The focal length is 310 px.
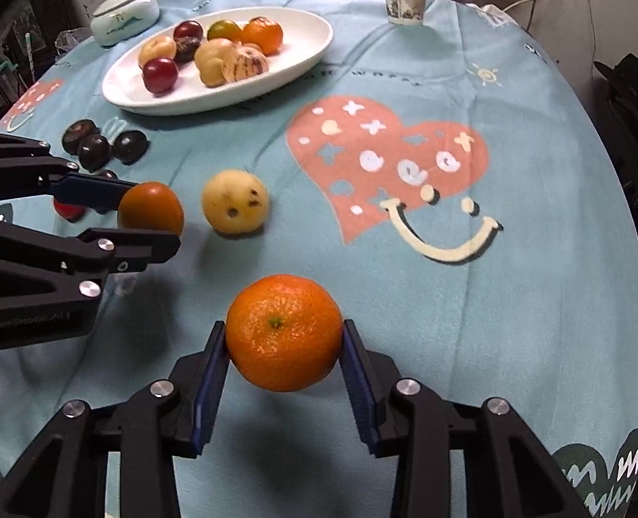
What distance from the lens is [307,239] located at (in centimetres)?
18.1

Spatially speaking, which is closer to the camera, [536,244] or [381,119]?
[536,244]

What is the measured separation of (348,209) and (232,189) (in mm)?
72

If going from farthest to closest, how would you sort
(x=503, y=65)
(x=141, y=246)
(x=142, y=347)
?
(x=503, y=65) → (x=142, y=347) → (x=141, y=246)

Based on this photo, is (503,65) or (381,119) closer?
(381,119)

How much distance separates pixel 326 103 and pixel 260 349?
8.45 inches

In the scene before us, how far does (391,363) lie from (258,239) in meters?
0.114

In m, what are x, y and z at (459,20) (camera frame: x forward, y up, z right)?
(0.353, 0.376, 0.241)

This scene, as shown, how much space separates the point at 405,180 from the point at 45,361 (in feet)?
0.895

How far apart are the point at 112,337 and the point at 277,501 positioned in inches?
5.13

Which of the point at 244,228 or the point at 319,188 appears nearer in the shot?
the point at 244,228

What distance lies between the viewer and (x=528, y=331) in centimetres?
14.8

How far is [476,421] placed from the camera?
7.0cm

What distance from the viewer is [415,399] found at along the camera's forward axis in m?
0.074

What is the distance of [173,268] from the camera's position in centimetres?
17.3

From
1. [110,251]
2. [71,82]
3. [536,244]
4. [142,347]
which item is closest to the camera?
[110,251]

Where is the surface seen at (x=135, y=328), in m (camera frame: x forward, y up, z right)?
(0.155, -0.041, -0.105)

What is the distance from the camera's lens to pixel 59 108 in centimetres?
27.8

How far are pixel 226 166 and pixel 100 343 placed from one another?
147mm

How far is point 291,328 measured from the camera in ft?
0.327

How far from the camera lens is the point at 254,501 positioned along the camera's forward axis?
11.3 centimetres

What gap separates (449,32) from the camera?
32.5cm

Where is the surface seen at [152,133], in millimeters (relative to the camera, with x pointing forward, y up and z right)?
(230, 111, -145)
